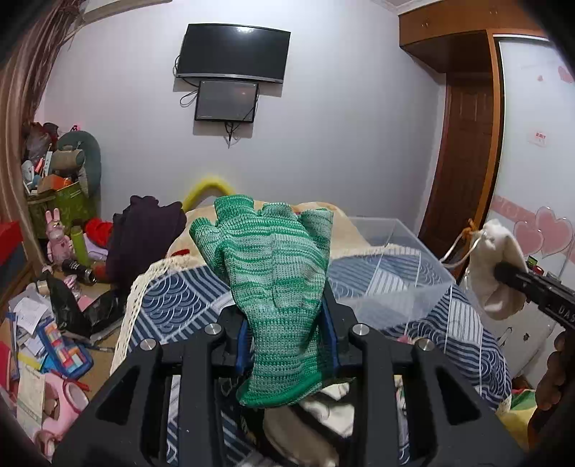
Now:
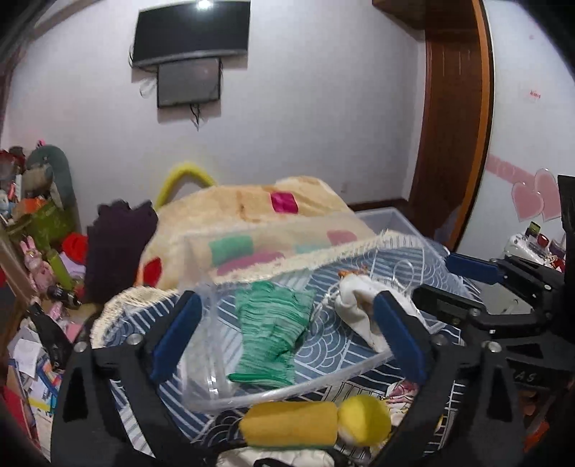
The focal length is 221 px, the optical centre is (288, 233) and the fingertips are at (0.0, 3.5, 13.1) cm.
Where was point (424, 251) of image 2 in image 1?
[420, 257]
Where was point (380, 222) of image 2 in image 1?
[386, 230]
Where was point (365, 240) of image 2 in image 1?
[372, 247]
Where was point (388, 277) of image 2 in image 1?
[390, 272]
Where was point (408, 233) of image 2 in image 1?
[409, 245]
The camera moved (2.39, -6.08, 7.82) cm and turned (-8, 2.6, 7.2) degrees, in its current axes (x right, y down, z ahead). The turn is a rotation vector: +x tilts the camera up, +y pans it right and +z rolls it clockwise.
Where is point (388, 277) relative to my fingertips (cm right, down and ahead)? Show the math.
In image 1: (390, 272)
Lens distortion: small
Without the rotation = (390, 272) rotated by (8, -2.6, -7.2) degrees = (379, 228)
Shift in y = 228 - 277 = -49 px
Pixels from centre = 228 - 233 = -5 px
Depth = (focal length · move down - pixels from centre · move ahead) / shift = (221 · (-6.08) - (-5) · 7.82) / (-49) = (-1343.68 - (-39.1)) / (-49) = -1304.58 / (-49) = 26.6 cm
Right of the camera ≈ 13.1 cm
Down from the camera ≈ 5.9 cm
From the fingertips = (right, down, depth) - fingertips = (13.1, 5.9, 26.6) - (0.0, 3.5, 13.1) = (13.1, 2.4, 13.5) cm
Between the fingers? no
